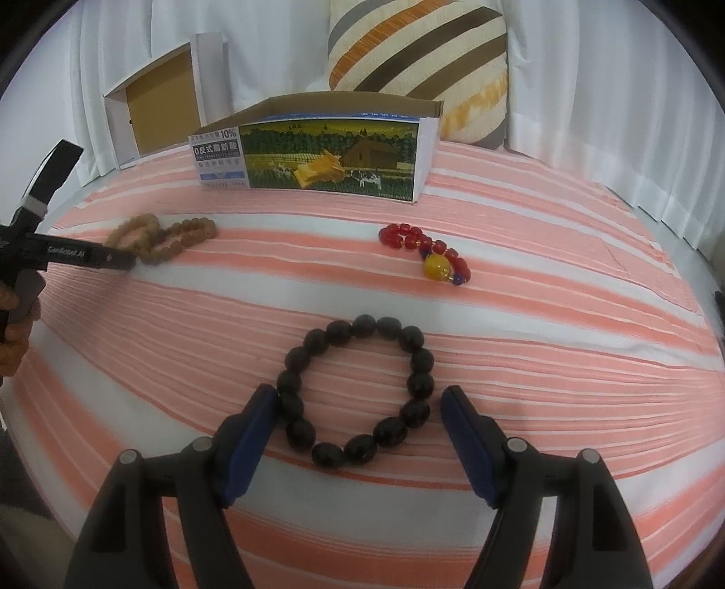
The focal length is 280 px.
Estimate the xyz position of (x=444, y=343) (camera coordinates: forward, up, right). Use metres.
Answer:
(0.141, -0.016, 0.046)

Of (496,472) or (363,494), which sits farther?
(363,494)

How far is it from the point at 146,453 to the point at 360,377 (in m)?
0.116

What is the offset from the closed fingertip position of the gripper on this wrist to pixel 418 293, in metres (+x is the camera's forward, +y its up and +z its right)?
(0.036, 0.048, 0.036)

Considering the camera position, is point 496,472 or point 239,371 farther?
point 239,371

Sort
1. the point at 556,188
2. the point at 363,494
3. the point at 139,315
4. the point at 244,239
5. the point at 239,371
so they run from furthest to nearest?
the point at 556,188 > the point at 244,239 > the point at 139,315 > the point at 239,371 > the point at 363,494

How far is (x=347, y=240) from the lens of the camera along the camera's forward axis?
20.4 cm

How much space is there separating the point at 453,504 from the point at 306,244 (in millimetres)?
188

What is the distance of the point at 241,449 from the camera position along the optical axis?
0.234 feet

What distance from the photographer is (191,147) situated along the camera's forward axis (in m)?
0.250

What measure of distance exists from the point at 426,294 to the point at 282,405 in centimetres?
10.5

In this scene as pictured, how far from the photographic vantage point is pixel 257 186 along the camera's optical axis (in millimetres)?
278

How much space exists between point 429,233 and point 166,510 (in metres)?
0.249

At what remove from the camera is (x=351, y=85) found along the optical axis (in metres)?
0.423

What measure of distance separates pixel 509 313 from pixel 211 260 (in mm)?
214

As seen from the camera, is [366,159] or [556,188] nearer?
[366,159]

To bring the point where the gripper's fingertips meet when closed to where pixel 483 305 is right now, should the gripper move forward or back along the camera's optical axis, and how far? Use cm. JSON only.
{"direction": "forward", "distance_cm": 3.1}

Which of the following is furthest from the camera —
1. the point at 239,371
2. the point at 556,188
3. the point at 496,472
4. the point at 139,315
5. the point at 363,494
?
the point at 556,188

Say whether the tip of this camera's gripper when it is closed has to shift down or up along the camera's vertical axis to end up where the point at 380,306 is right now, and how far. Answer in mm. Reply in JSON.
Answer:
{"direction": "up", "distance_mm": 40}

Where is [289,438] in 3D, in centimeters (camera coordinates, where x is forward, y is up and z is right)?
(10.2, -5.1, -2.7)

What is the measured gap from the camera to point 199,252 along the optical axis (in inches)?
7.85

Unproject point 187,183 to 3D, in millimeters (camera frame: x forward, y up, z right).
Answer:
(327, 193, -254)

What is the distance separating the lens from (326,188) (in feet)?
0.857

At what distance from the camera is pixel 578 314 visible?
0.506 feet

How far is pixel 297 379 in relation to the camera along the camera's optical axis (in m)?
0.120

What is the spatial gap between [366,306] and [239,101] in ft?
2.405

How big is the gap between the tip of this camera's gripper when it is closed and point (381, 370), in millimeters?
14
